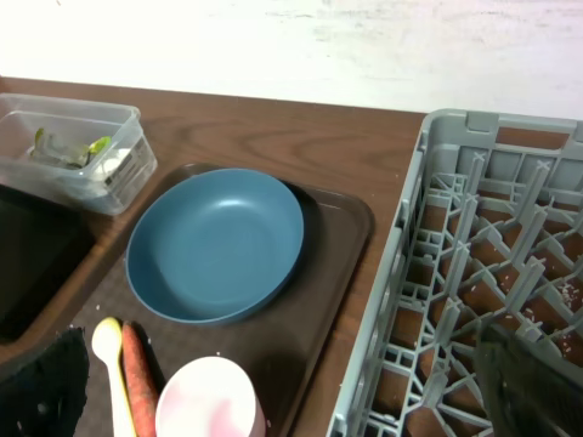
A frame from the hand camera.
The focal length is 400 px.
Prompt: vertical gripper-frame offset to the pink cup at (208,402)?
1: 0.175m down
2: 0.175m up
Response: 1

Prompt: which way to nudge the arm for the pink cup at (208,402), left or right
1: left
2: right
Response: 1

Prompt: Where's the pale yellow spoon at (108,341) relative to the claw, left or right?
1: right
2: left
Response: 2

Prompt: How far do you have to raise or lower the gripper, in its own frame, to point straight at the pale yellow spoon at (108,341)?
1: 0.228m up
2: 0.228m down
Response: 2

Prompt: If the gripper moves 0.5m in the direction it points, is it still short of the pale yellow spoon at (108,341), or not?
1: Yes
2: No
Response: 2

